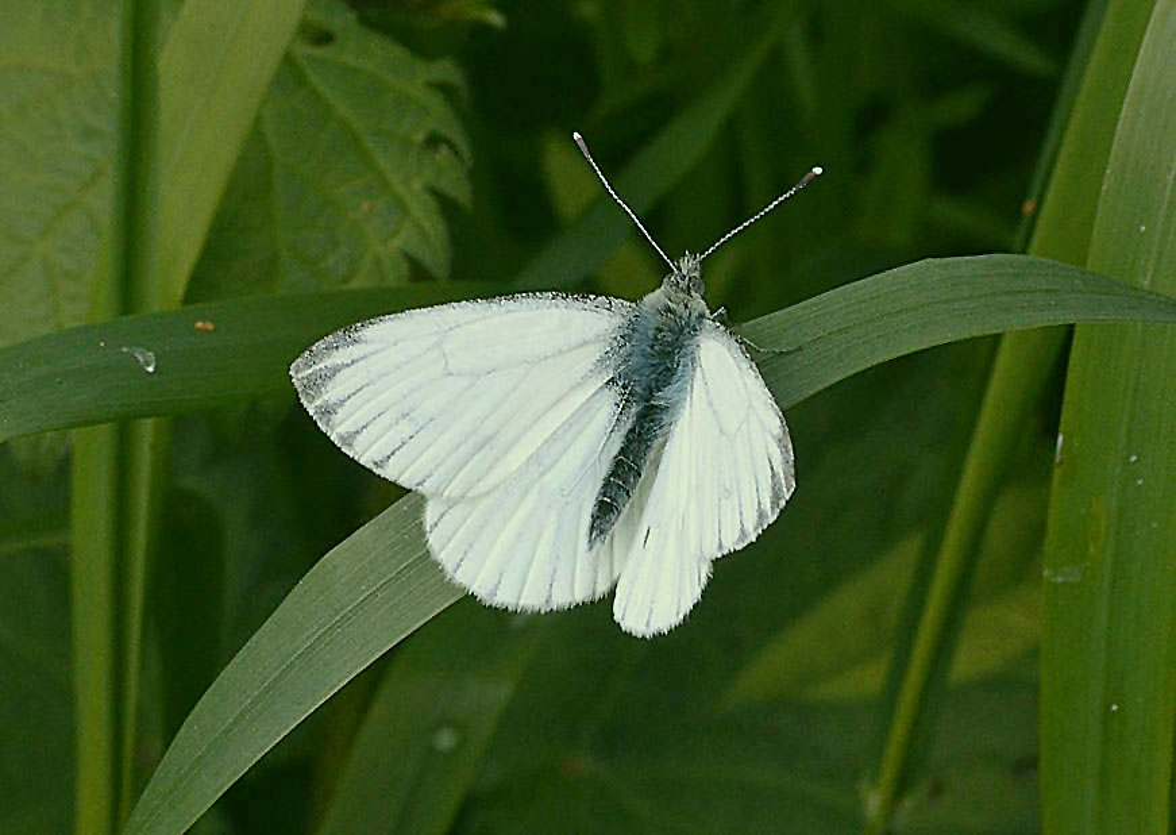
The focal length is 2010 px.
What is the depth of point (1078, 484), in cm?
12.7
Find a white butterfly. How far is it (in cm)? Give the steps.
Position in the image: (566, 438)
Opposite edges: (295, 385), (793, 483)
Span in pixels = √((793 - 295)² + (483 - 385)²) = 508 px
Actual span ≈ 3.2 cm
Distance = focal length × actual span / span in pixels = 2010 × 3.2 / 508 = 12.7 cm
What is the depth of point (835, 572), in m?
0.174
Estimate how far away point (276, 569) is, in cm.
17.6
